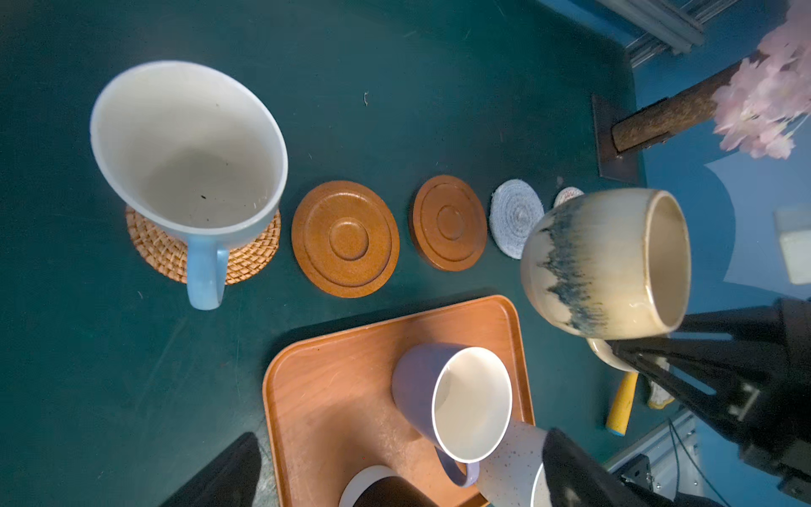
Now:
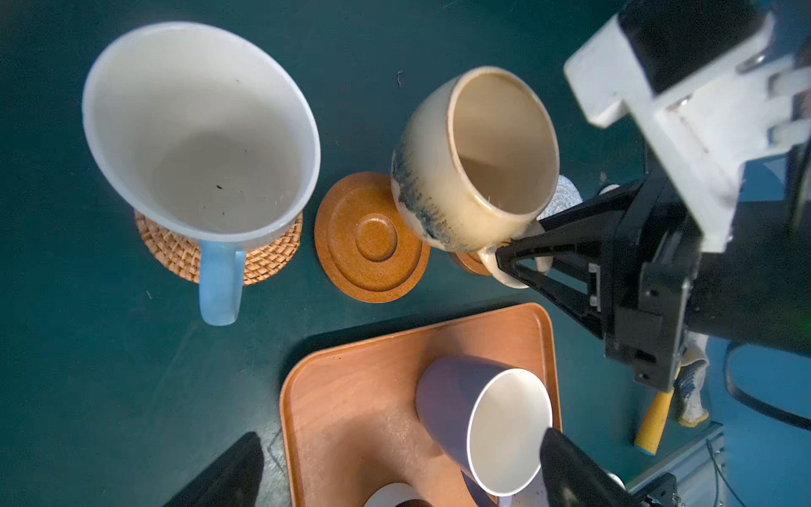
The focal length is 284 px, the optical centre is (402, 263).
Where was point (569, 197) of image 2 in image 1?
[528, 200]
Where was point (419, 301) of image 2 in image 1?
[392, 296]
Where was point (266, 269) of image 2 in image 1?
[248, 269]
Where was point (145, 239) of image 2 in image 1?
[136, 244]
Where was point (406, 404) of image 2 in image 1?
[383, 391]
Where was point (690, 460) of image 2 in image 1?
[661, 442]
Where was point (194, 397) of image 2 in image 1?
[183, 388]
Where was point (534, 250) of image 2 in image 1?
moved
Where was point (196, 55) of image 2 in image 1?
[182, 87]
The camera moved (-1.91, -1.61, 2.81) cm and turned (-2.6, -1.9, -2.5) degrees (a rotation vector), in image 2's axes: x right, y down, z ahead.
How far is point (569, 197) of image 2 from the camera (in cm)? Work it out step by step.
Same point in image 1: (528, 200)
Lens distortion: small
Corrected for the turn = (528, 200) rotated by (2.6, 1.9, 2.5) degrees = (544, 191)
Shift in x = 544 - 569 = -25 px
Pixels from centre = 544 - 402 = 142 px
Depth = (focal length × move right - pixels from centre × move ahead) / shift = (284 × (-1.91) - 142 × 2.81) / (-25) = (-542.44 - 399.02) / (-25) = -941.46 / (-25) = 37.7 cm
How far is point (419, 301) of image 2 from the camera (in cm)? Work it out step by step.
Same point in image 1: (392, 296)
Lens distortion: small
Corrected for the turn = (392, 296) rotated by (2.6, 1.9, 2.5) degrees = (400, 283)
Shift in x = 400 - 419 = -19 px
Pixels from centre = 400 - 402 = -2 px
Depth = (focal length × move right - pixels from centre × move ahead) / shift = (284 × (-1.91) - (-2) × 2.81) / (-19) = (-542.44 - (-5.62)) / (-19) = -536.82 / (-19) = 28.3 cm
